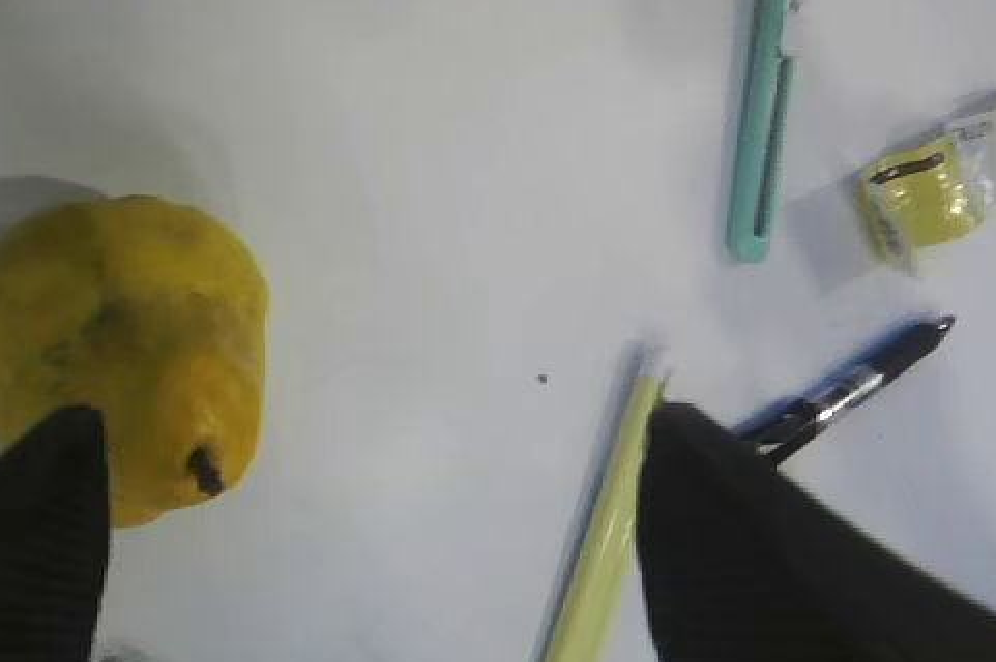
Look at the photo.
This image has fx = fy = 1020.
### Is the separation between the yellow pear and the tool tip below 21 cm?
Yes

